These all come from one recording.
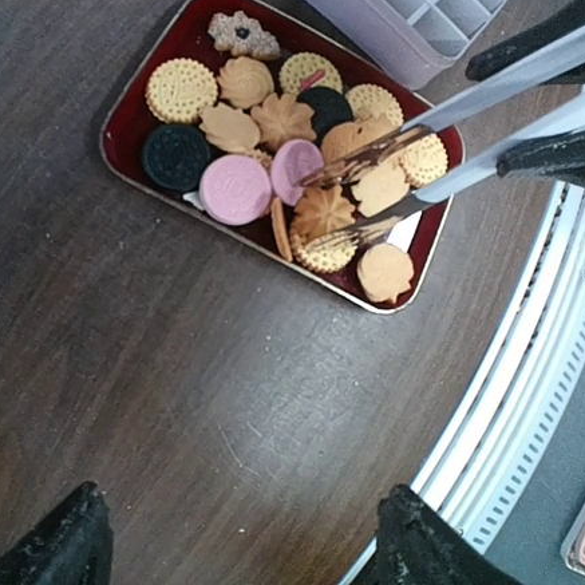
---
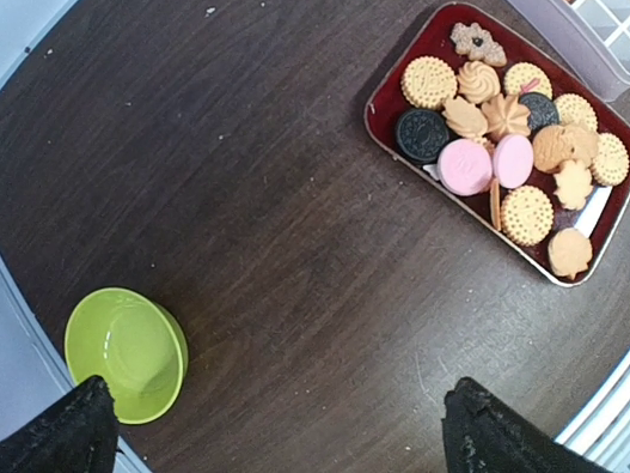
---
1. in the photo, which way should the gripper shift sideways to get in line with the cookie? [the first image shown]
Left
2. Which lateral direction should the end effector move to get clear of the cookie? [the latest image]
Left
